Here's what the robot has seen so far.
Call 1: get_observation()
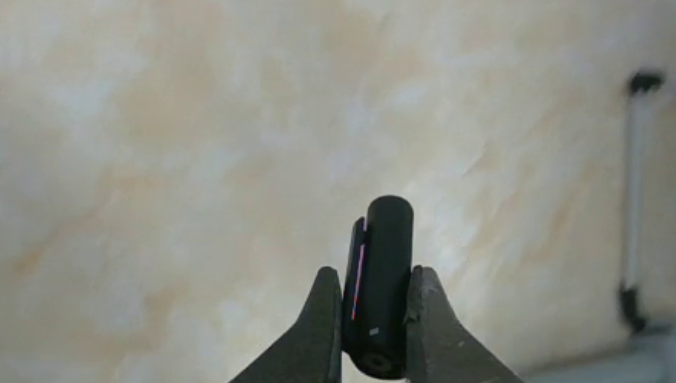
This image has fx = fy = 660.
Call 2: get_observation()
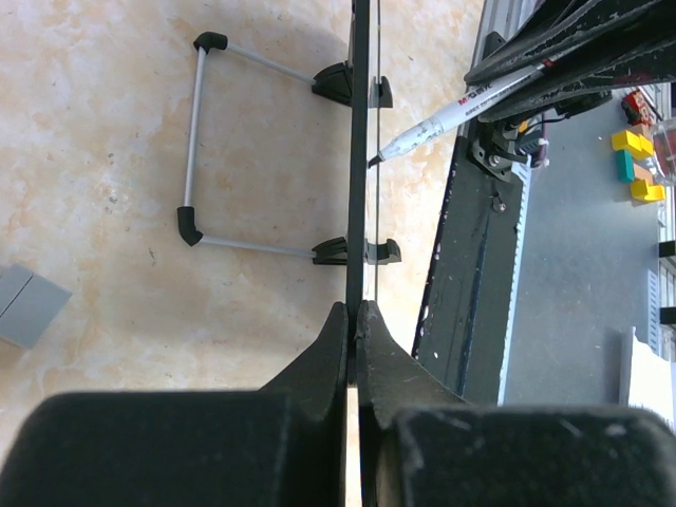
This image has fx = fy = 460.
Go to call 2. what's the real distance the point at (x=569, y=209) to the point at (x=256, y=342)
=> 49.1 cm
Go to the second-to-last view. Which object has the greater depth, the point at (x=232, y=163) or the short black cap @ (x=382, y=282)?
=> The point at (x=232, y=163)
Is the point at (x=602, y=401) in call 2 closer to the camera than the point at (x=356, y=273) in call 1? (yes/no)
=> No
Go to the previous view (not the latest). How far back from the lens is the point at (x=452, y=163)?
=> 36.1 cm
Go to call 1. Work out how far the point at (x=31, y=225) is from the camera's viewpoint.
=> 30.1 cm
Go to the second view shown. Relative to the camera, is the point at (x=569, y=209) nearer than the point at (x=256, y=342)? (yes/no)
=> No
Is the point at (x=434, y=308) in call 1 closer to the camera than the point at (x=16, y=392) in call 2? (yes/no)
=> Yes
